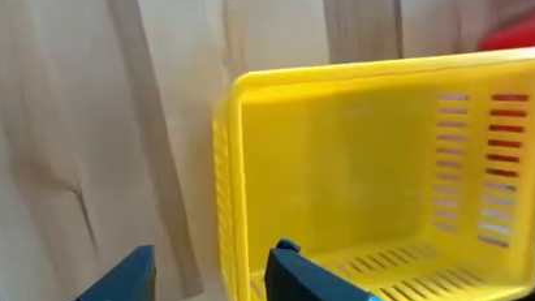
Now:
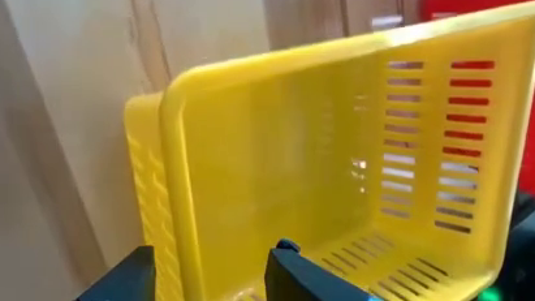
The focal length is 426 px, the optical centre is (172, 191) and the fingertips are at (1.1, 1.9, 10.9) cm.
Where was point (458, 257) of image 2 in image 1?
[495, 268]
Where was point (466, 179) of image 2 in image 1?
[505, 197]
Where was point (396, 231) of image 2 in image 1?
[442, 240]
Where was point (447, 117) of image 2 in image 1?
[488, 142]
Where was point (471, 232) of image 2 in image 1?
[509, 247]
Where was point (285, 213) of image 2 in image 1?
[336, 208]
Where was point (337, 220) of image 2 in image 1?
[389, 224]
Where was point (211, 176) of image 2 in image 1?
[270, 166]
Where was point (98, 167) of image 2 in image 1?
[189, 146]
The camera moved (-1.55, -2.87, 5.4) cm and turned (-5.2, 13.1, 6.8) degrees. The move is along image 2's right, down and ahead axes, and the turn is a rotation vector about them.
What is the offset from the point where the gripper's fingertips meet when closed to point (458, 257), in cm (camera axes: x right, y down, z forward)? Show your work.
Same point in image 1: (495, 268)
Lens distortion: small
With the camera's turn undone = (495, 268) rotated by (5.2, -13.1, -6.8) degrees = (364, 193)
Disparity in x = 364 - 458 = -94 px
Pixels from centre = 364 - 172 = 192 px
Depth = (focal length * move right - pixels from centre * move ahead) / disparity = (426 * (-1.55) - 192 * 5.4) / (-94) = (-660.3 - 1036.8) / (-94) = -1697.1 / (-94) = 18.1 cm
Right of the camera = (x - centre x) * depth / focal length = (458 - 172) * 18.1 / 426 = 12.2 cm
Down from the camera = (y - centre y) * depth / focal length = (257 - 191) * 18.1 / 426 = 2.8 cm
From the fingertips = (right, down, depth) - fingertips = (12.2, 2.8, 18.1) - (1.1, 1.9, 10.9) = (11.1, 0.9, 7.2) cm
Would the fingertips close on that exact spot? no
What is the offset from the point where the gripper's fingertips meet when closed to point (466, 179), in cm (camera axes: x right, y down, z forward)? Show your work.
Same point in image 1: (505, 197)
Lens distortion: small
With the camera's turn undone = (505, 197) rotated by (5.2, -13.1, -6.8) degrees = (368, 131)
Disparity in x = 368 - 466 = -98 px
Pixels from centre = 368 - 172 = 196 px
Depth = (focal length * move right - pixels from centre * move ahead) / disparity = (426 * (-1.55) - 196 * 5.4) / (-98) = (-660.3 - 1058.4) / (-98) = -1718.7 / (-98) = 17.5 cm
Right of the camera ~ 12.2 cm
Down from the camera ~ -0.5 cm
From the fingertips = (right, down, depth) - fingertips = (12.2, -0.5, 17.5) - (1.1, 1.9, 10.9) = (11.1, -2.4, 6.6) cm
Would the fingertips close on that exact spot? no
